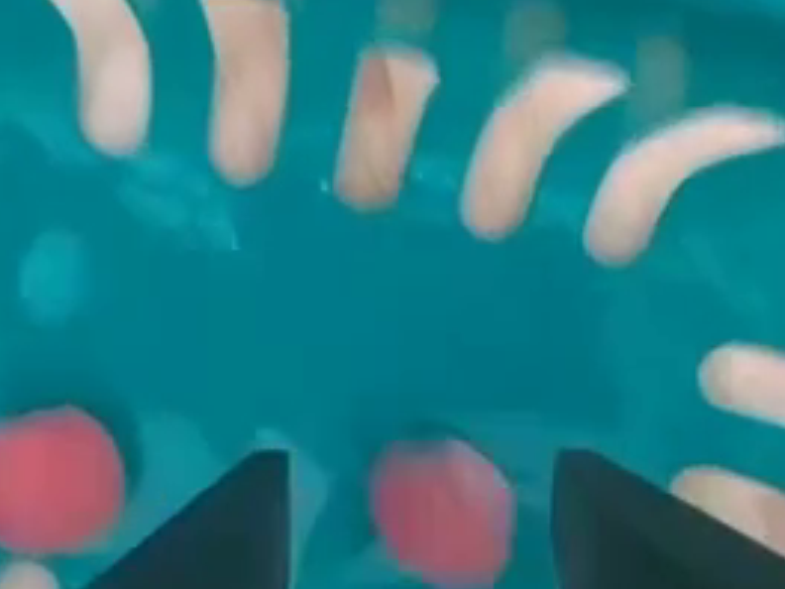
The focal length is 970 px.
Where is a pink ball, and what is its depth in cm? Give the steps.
Position in the image: (43, 462)
Edge pixels: (47, 412), (47, 551)
Size in the image = 551 - 412 = 139 px
Real size ~ 2.9 cm
Depth = focal length * real size / size in the image = 970 * 2.9 / 139 = 20.2 cm
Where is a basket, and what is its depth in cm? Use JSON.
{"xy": [566, 251], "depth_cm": 19.5}
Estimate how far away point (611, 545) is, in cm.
8.7
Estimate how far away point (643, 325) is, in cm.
19.6
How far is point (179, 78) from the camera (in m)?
0.190
